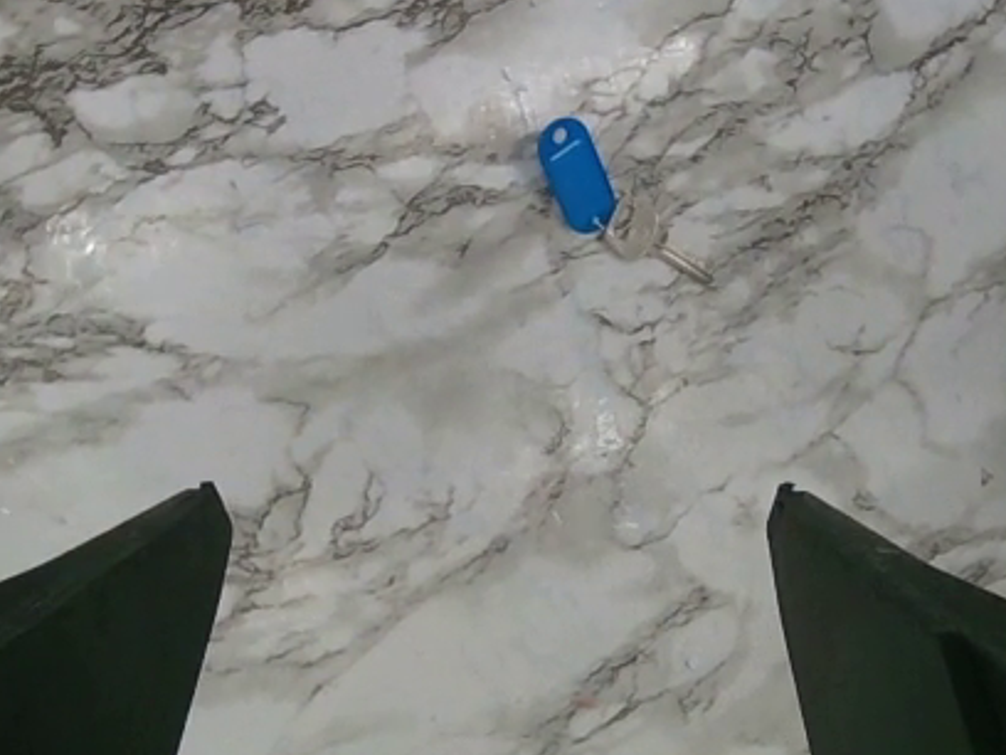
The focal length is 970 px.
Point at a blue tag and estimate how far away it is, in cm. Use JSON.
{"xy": [570, 161], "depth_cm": 36.4}
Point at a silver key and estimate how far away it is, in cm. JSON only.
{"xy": [637, 235], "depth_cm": 39.1}
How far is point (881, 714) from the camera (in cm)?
10.4
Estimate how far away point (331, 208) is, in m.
0.353
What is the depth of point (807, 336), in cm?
42.2
